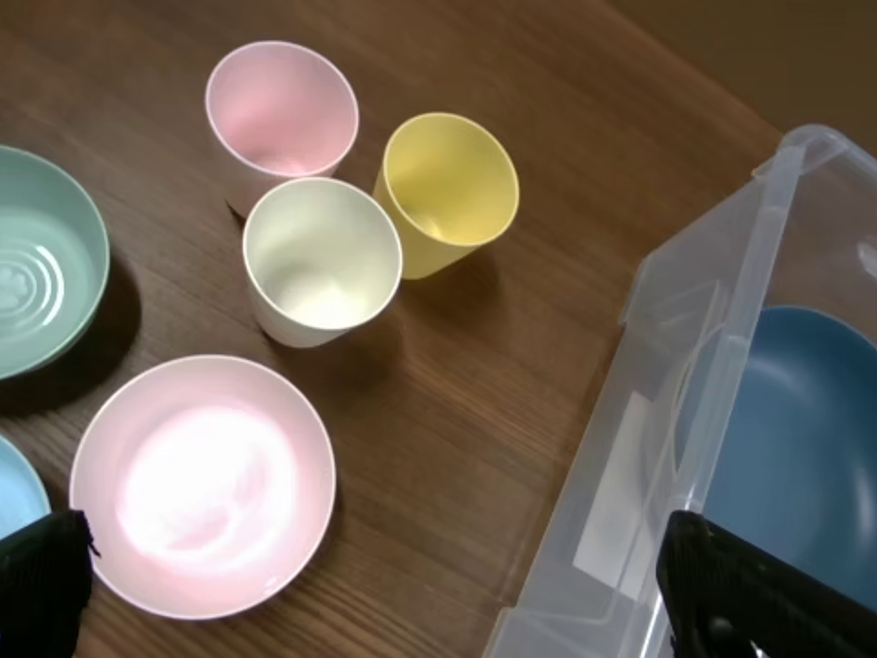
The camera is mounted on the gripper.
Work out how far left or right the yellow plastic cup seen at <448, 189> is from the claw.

right: 4.3cm

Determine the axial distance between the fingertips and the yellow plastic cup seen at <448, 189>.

29.7cm

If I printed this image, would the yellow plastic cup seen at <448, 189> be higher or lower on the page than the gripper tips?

higher

